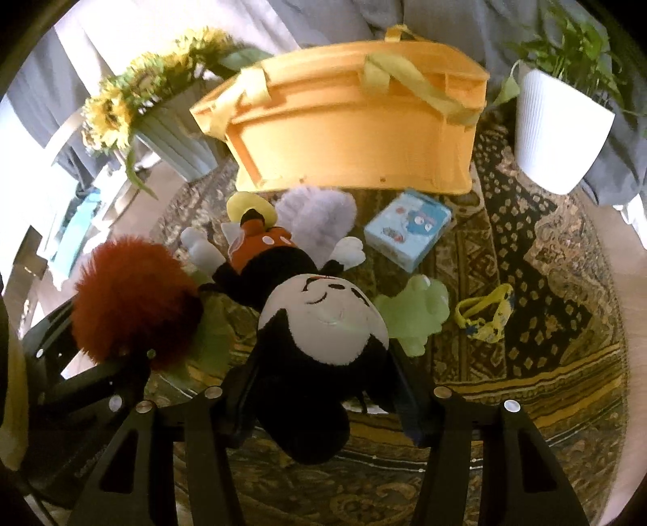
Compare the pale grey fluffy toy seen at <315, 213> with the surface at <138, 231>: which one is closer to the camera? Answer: pale grey fluffy toy seen at <315, 213>
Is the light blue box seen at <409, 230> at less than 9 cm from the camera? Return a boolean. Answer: False
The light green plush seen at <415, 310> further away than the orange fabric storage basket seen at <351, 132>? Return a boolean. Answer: False
